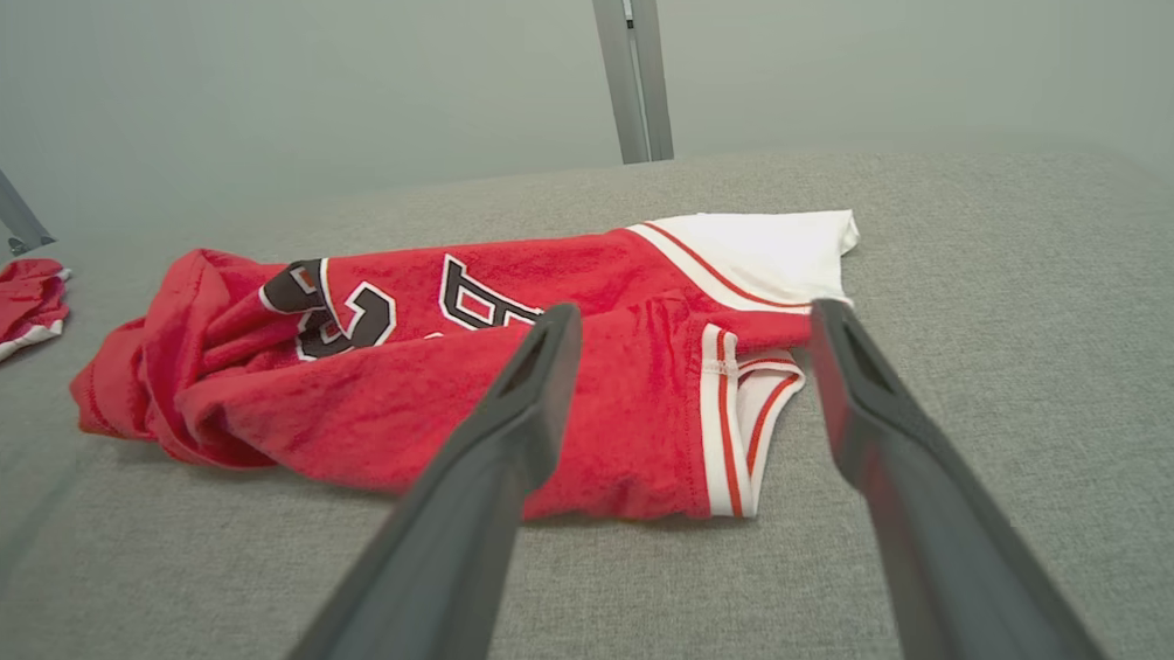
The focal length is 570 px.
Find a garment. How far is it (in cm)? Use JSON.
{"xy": [416, 369], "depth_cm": 23.6}
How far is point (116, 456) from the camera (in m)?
0.270
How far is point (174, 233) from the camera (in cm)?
48.7
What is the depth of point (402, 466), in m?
0.222
